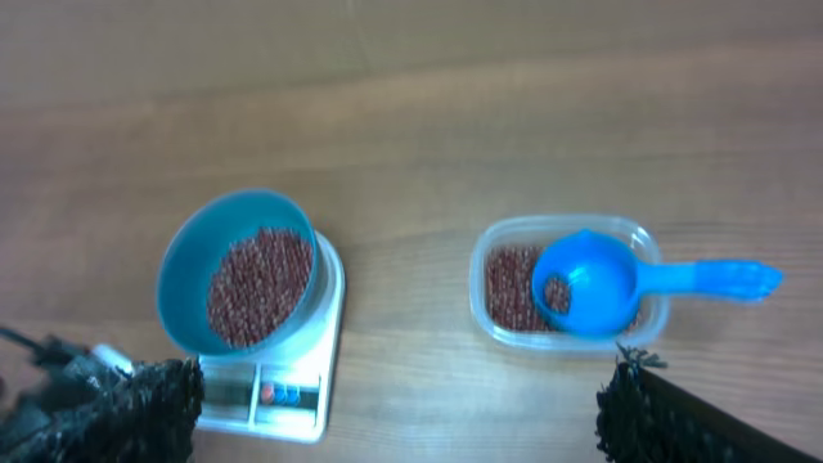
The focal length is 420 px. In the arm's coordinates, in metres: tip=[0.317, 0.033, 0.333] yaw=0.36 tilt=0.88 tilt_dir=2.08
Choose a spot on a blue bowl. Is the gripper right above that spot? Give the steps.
Blue bowl: at (229, 219)
Where the gripper would land: (473, 414)
Error right in the image ~ -0.246 m
Error up in the image ~ 0.191 m
Image right, in the arm's axes = (cos(yaw), sin(yaw)) = (cos(0.36), sin(0.36)) = (0.936, 0.352)
Image up, in the arm's axes = (-sin(yaw), cos(yaw)) = (-0.352, 0.936)
Move = error right * image right + error up * image up = -0.246 * (0.936, 0.352) + 0.191 * (-0.352, 0.936) = (-0.297, 0.092) m
Target = tip + move = (0.317, 0.033) + (-0.297, 0.092) = (0.020, 0.125) m
Length of the move = sqrt((-0.297)**2 + 0.092**2) = 0.311 m
Lined up (within 0.02 m)? 0.311 >= 0.02, so no
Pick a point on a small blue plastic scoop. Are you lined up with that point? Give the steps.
Small blue plastic scoop: at (587, 261)
Where the gripper would land: (473, 414)
Error right in the image ~ 0.115 m
Error up in the image ~ 0.131 m
Image right, in the arm's axes = (cos(yaw), sin(yaw)) = (cos(0.36), sin(0.36)) = (0.936, 0.352)
Image up, in the arm's axes = (-sin(yaw), cos(yaw)) = (-0.352, 0.936)
Move = error right * image right + error up * image up = 0.115 * (0.936, 0.352) + 0.131 * (-0.352, 0.936) = (0.062, 0.163) m
Target = tip + move = (0.317, 0.033) + (0.062, 0.163) = (0.379, 0.196) m
Length of the move = sqrt(0.062**2 + 0.163**2) = 0.174 m
Lined up (within 0.02 m)? 0.174 >= 0.02, so no
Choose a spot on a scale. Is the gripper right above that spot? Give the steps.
Scale: at (266, 387)
Where the gripper would land: (473, 414)
Error right in the image ~ -0.208 m
Error up in the image ~ 0.025 m
Image right, in the arm's axes = (cos(yaw), sin(yaw)) = (cos(0.36), sin(0.36)) = (0.936, 0.352)
Image up, in the arm's axes = (-sin(yaw), cos(yaw)) = (-0.352, 0.936)
Move = error right * image right + error up * image up = -0.208 * (0.936, 0.352) + 0.025 * (-0.352, 0.936) = (-0.203, -0.050) m
Target = tip + move = (0.317, 0.033) + (-0.203, -0.050) = (0.114, -0.017) m
Length of the move = sqrt((-0.203)**2 + (-0.050)**2) = 0.209 m
Lined up (within 0.02 m)? 0.209 >= 0.02, so no
